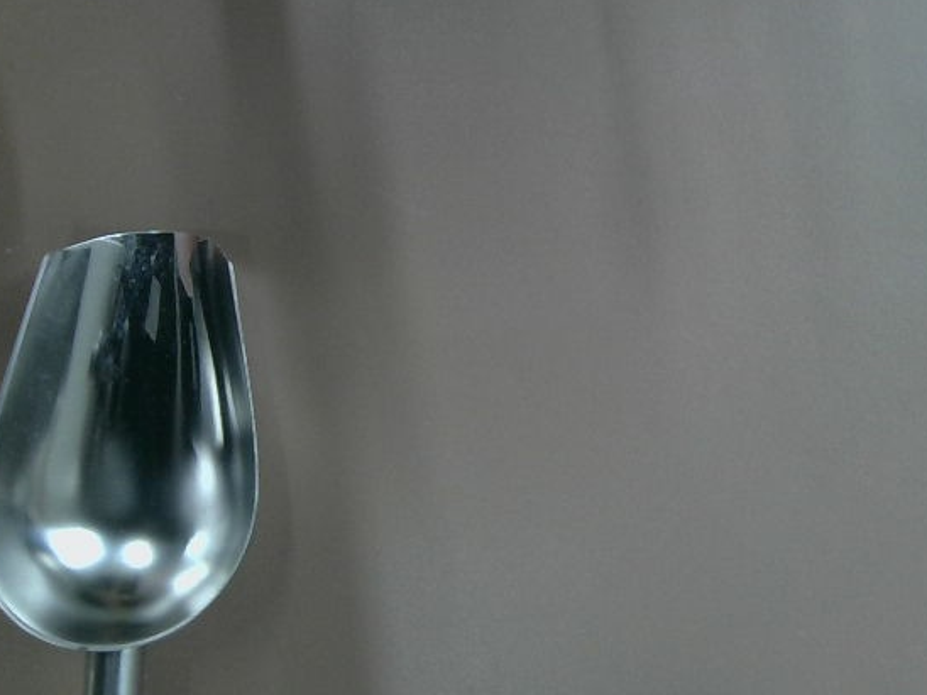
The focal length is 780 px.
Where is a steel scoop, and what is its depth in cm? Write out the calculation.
Pixel: (119, 438)
Edge pixels: (77, 650), (181, 234)
Size in pixels = √((181 - 77)² + (650 - 234)²) = 429 px
Actual size ≈ 14.5 cm
Distance from the camera = focal length × actual size / size in pixels = 780 × 14.5 / 429 = 26.4 cm
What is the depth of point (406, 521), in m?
0.311
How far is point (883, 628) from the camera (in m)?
0.316
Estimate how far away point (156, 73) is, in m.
0.307
